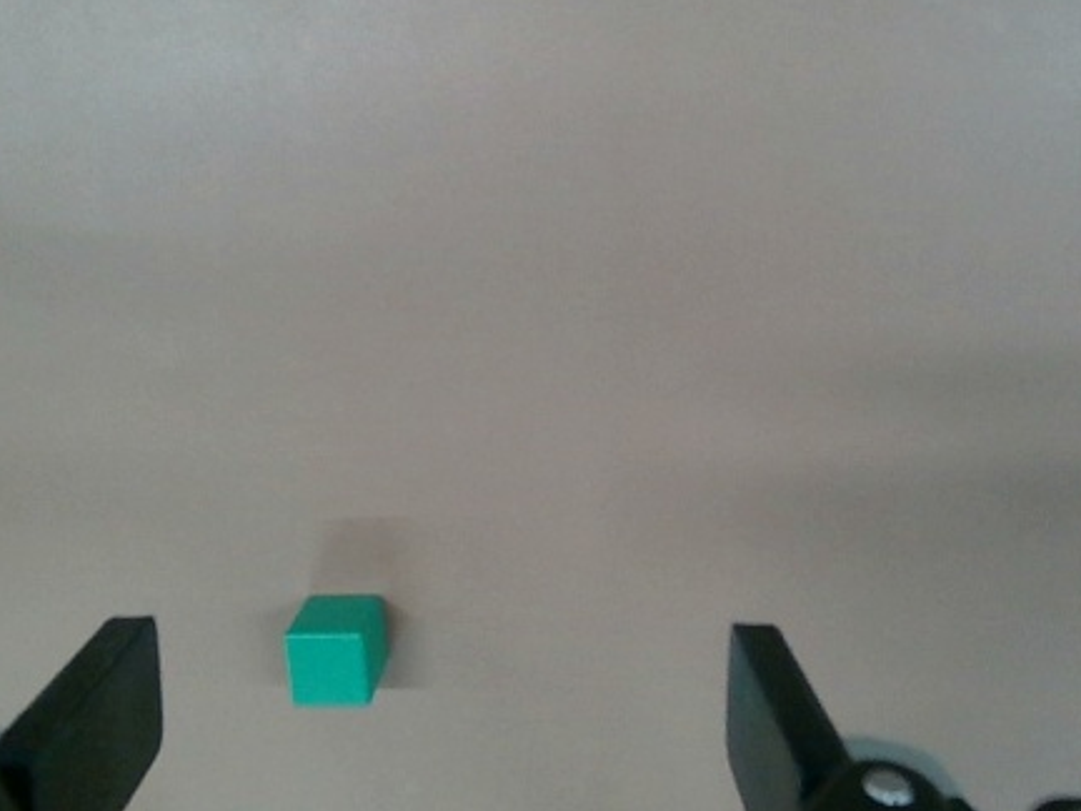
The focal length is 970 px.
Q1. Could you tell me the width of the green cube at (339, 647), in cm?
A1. 6.3 cm.

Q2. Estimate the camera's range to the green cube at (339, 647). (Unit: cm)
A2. 57.8 cm.

